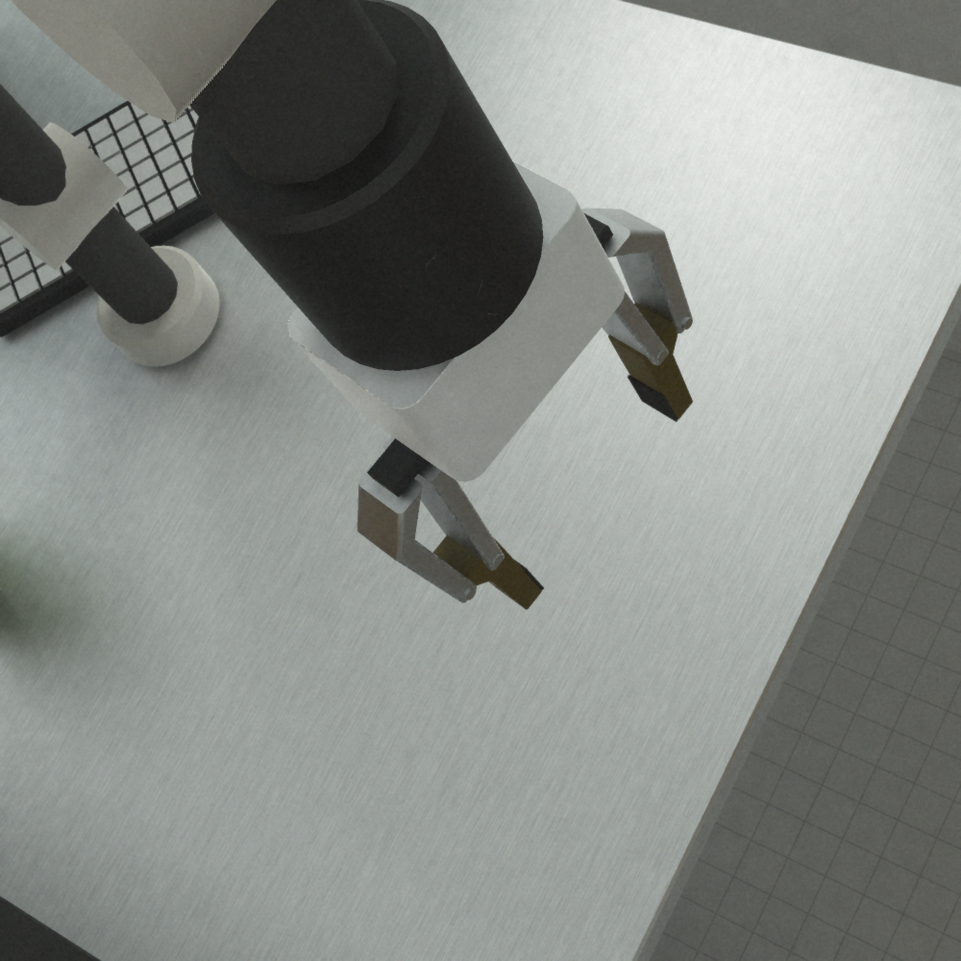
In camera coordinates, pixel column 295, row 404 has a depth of 109.3 cm.
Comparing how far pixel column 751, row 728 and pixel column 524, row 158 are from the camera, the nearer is pixel column 751, row 728.
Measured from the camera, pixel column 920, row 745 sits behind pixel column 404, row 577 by 76.9 cm.
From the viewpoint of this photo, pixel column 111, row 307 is 110.4 cm away.
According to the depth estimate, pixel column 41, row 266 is 118.7 cm from the camera.
